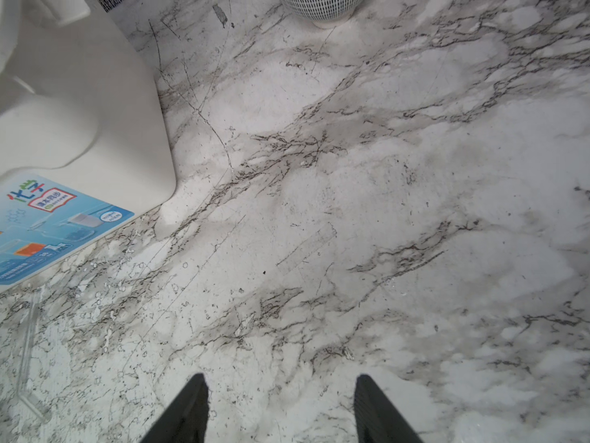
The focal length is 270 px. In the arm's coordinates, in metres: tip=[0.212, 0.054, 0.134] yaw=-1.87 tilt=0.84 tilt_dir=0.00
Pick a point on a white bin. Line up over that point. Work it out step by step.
White bin: at (36, 151)
Spot straight below the gripper: (329, 359)
Offset right in the picture ≈ -0.165 m
Offset up in the picture ≈ 0.123 m
Picture right, in the arm's axes = (cos(yaw), sin(yaw)) = (cos(-1.87), sin(-1.87)) = (-0.295, -0.956)
Picture up, in the arm's axes = (-sin(yaw), cos(yaw)) = (0.956, -0.295)
Move = offset right × picture right + offset up × picture up = -0.165 × (-0.295, -0.956) + 0.123 × (0.956, -0.295) = (0.166, 0.121) m
Target = tip + move = (0.212, 0.054) + (0.166, 0.121) = (0.378, 0.175) m
Length of the move = √(0.166² + 0.121²) = 0.205 m
Already lined up (within 0.02 m)? 0.205 ≥ 0.02, so no
